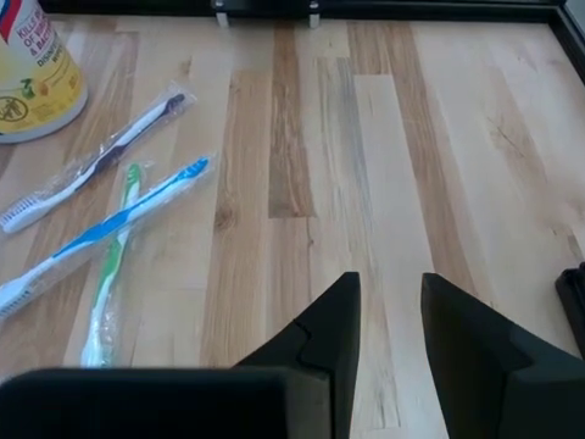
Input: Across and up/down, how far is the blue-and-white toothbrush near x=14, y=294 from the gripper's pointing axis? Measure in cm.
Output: Left 23.5 cm, then down 8.1 cm.
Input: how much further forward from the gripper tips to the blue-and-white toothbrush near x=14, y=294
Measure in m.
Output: 0.129 m.
